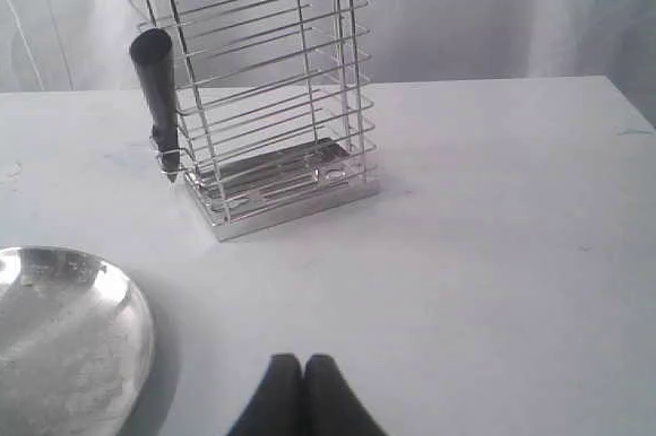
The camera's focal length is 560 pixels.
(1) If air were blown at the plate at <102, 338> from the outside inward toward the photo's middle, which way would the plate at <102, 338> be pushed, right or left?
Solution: Right
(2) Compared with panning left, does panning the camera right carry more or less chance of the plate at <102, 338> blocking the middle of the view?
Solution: Less
